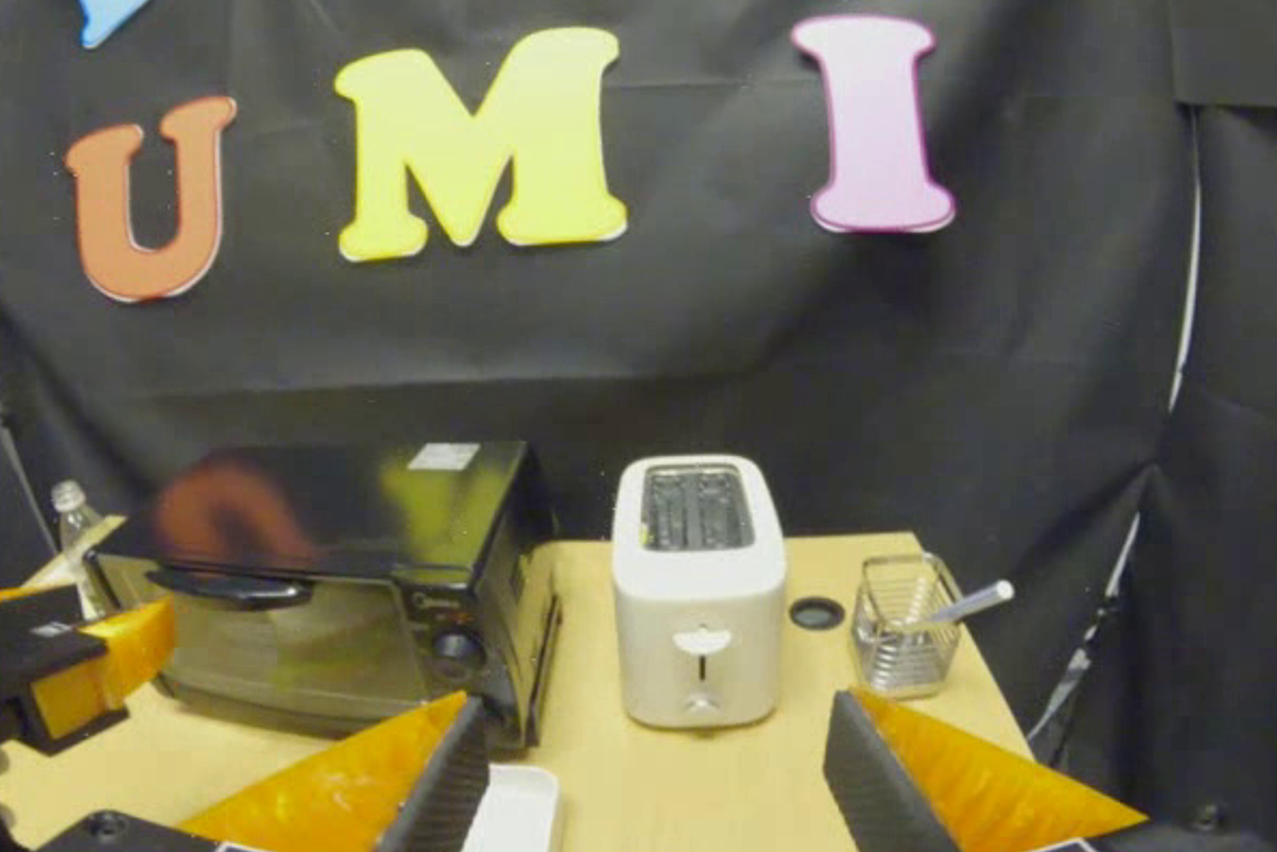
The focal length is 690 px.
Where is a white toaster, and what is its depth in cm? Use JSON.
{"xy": [693, 513], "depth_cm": 53.6}
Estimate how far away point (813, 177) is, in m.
0.722
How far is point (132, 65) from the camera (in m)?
0.681
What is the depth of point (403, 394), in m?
0.850
